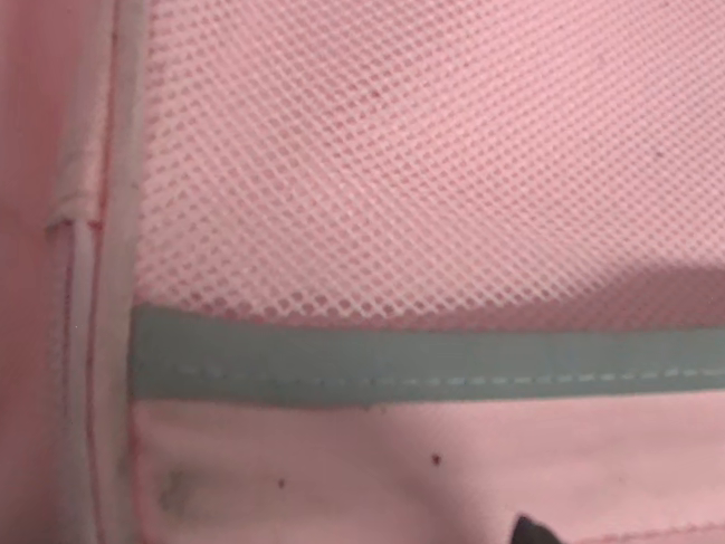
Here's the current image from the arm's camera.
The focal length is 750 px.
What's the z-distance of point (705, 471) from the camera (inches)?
5.0 inches
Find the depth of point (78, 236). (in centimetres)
8.7 centimetres
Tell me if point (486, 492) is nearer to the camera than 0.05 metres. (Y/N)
N
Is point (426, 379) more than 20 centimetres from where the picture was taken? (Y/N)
N
